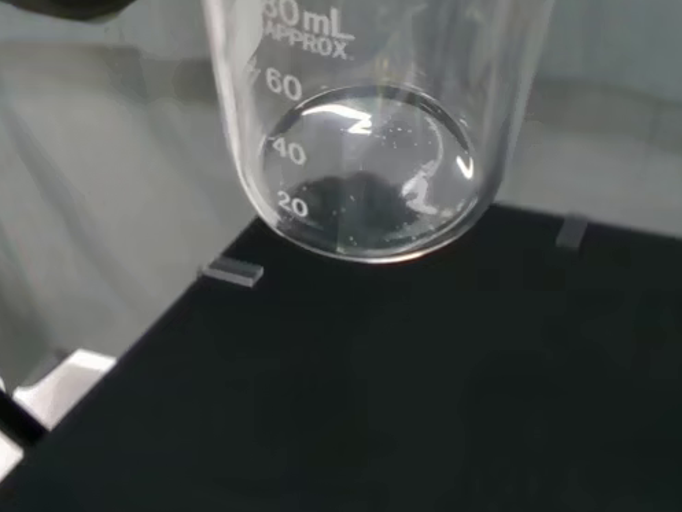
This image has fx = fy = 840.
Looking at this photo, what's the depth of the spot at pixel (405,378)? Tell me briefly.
Looks like 20.6 inches.
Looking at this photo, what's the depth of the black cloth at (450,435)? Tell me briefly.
Looks like 19.0 inches.
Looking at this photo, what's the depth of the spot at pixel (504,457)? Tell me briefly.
Looks like 18.5 inches.
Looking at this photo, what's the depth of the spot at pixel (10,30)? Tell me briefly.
Looks like 46.1 inches.
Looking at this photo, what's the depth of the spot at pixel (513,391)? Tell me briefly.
Looks like 20.1 inches.
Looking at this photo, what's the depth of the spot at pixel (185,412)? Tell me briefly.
Looks like 20.0 inches.
